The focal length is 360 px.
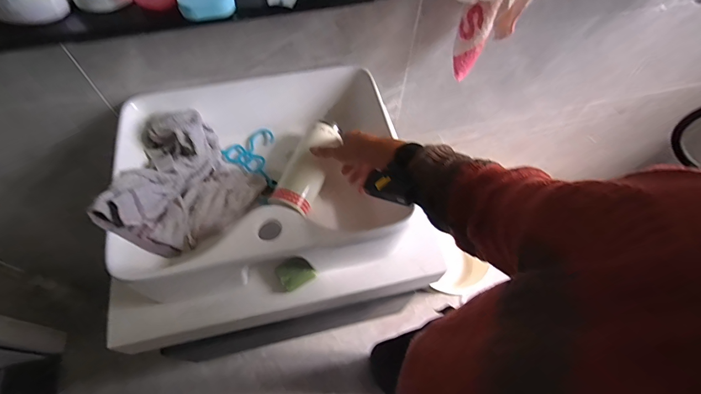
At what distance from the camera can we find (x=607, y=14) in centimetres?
77.8

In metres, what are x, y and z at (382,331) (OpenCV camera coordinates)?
(0.114, 0.492, 1.302)

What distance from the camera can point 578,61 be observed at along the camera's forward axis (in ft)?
2.998

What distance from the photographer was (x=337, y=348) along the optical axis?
1.292m

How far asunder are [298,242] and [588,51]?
84.9 centimetres

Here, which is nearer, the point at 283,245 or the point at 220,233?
the point at 283,245

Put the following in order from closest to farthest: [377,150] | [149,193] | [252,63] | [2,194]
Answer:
[377,150] → [149,193] → [252,63] → [2,194]

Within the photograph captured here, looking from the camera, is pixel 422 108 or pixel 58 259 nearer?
pixel 422 108

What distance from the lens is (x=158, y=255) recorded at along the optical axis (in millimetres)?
586

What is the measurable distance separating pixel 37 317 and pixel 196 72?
1.054m

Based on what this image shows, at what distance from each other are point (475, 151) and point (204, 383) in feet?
3.927

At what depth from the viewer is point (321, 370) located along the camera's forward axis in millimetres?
1265

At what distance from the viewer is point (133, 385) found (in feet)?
3.806

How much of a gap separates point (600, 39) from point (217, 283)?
0.981 meters

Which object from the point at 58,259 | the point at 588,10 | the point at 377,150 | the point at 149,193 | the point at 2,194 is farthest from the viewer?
the point at 58,259

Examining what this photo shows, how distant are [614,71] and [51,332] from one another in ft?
6.255

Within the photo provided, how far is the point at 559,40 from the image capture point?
838mm

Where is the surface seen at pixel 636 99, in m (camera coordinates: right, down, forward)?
(0.861, -0.292, 1.114)

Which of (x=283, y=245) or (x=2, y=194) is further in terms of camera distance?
(x=2, y=194)

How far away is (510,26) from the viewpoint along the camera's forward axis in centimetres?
58.0

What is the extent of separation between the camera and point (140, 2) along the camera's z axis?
45.7cm

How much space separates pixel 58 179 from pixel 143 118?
0.640 m

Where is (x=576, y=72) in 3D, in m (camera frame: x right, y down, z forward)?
(0.585, -0.323, 0.954)
